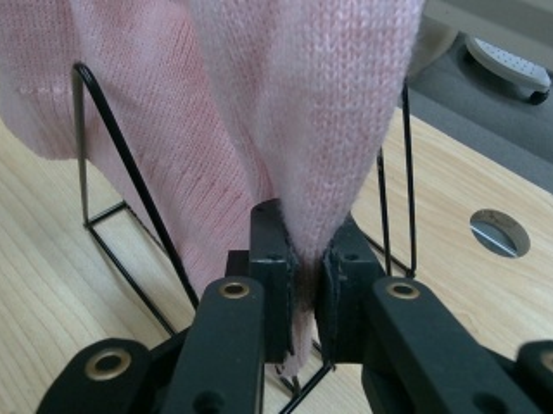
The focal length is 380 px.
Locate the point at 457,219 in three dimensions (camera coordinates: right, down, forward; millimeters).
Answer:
(154, 11, 324)

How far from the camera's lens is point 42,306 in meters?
0.235

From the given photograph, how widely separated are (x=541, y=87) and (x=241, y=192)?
1789 mm

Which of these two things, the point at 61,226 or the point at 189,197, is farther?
the point at 61,226

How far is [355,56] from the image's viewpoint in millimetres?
64

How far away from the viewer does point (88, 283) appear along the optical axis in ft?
0.813

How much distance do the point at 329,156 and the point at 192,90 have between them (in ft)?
0.260

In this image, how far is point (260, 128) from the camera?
9.0 cm

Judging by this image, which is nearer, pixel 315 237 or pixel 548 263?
pixel 315 237

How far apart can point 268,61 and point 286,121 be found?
0.043ft

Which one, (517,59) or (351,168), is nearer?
(351,168)

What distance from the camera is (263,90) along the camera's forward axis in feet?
0.274

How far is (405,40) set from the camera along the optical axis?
6.4 cm

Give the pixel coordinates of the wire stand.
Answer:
[114, 164]

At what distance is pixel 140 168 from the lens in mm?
157

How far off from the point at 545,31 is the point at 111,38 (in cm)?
129.9

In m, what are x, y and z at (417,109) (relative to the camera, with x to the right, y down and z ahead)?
(0.537, -0.373, 1.446)

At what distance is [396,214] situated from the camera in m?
0.319
